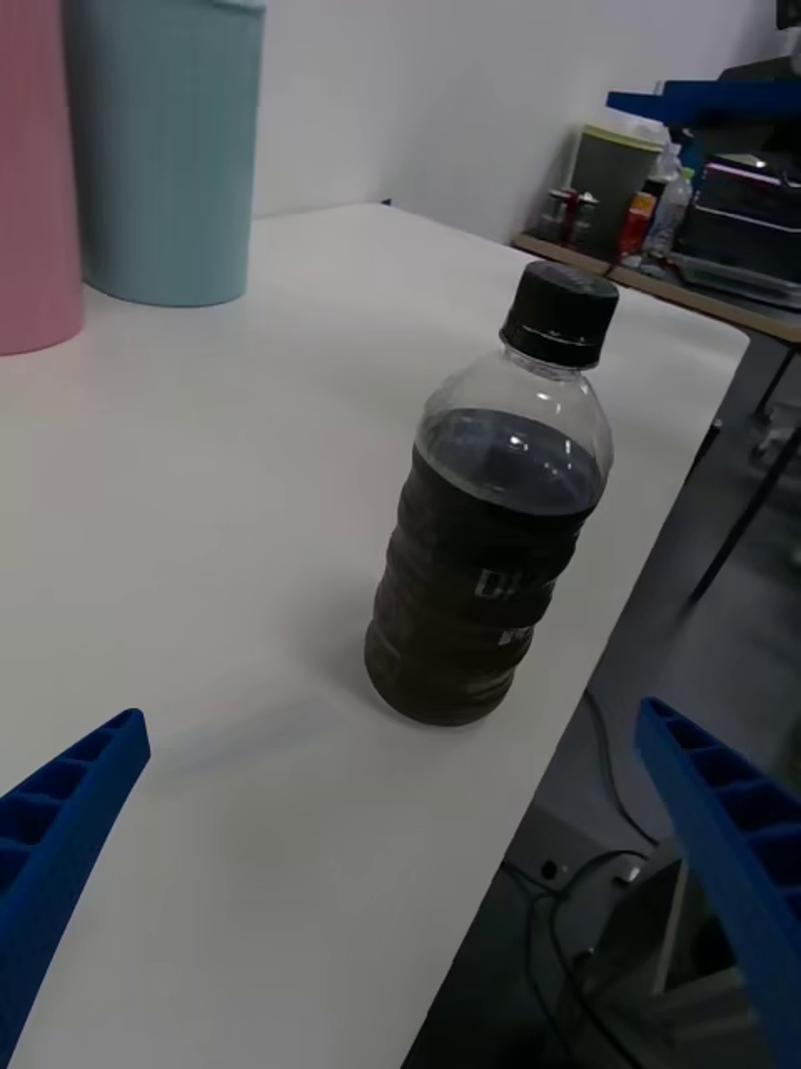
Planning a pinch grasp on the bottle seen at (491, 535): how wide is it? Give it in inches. Close to 2.4 in.
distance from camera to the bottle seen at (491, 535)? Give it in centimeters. Estimated at 21.3 cm.
